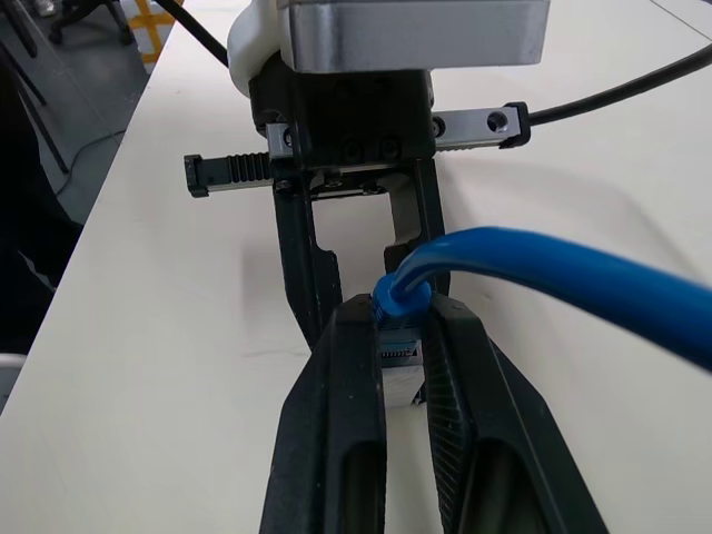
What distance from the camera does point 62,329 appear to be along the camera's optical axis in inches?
6.37

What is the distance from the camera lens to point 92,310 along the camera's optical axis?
167mm

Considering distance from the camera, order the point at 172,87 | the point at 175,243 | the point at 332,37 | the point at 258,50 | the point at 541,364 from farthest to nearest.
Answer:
the point at 172,87 → the point at 175,243 → the point at 541,364 → the point at 258,50 → the point at 332,37

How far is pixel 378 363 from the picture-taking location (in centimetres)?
7.0

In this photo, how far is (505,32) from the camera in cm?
6.9

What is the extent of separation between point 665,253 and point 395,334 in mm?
155

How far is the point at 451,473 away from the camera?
0.067 metres

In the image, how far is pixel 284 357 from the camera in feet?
0.497

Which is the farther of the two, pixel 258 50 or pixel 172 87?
pixel 172 87

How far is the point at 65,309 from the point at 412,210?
0.450 feet

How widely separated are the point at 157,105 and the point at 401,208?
7.61 inches

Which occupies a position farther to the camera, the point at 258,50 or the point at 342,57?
the point at 258,50

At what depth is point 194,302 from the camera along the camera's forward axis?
0.168 meters

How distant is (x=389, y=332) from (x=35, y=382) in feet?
0.436

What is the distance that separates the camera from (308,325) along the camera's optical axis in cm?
12.4

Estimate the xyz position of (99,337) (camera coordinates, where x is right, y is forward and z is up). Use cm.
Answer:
(-9.1, 15.9, -2.5)

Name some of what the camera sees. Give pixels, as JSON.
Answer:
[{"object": "blue cable", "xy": [556, 274]}]

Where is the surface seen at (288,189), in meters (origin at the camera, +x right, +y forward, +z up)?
(-0.017, 0.125, 0.023)
